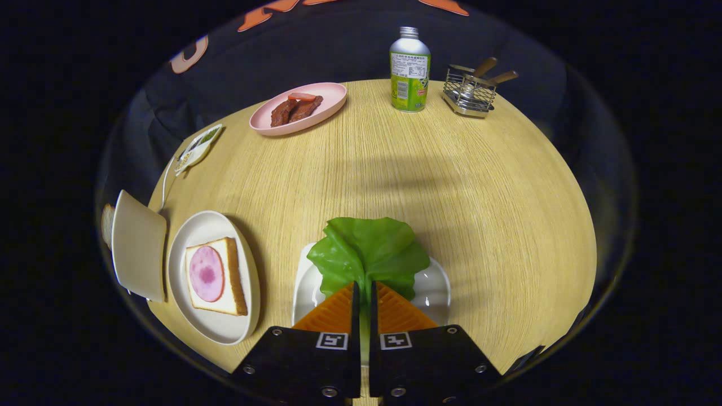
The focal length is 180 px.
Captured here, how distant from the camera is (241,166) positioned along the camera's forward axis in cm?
26.7

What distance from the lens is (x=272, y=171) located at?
250 mm

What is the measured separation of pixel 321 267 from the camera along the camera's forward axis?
5.91 inches

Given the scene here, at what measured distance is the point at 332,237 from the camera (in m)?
0.15

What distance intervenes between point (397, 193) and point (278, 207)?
149 millimetres

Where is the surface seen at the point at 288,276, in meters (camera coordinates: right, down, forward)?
(-0.084, 0.081, 0.176)

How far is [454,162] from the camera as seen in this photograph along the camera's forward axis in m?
0.22

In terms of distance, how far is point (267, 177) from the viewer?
0.24m

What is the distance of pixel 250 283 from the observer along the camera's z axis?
0.14m

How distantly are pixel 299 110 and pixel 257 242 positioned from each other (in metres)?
0.28

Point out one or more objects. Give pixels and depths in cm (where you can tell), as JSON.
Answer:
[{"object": "white round plate", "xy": [194, 237]}, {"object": "pink plate", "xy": [332, 96], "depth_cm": 32.0}, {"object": "green lettuce leaf", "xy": [367, 253], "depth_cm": 14.6}, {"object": "cream toaster", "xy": [137, 245]}, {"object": "white tray", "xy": [435, 285], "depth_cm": 15.1}, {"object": "small packet", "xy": [198, 148]}]

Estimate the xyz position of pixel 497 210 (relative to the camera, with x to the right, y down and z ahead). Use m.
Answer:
(0.159, 0.000, 0.185)

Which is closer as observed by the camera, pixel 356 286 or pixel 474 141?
pixel 356 286

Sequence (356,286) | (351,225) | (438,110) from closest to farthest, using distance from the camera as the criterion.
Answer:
(356,286) < (351,225) < (438,110)

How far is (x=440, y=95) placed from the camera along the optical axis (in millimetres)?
301

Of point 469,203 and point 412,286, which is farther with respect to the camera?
point 469,203

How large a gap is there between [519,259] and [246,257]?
30.0cm

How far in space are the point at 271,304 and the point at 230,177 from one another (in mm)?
249
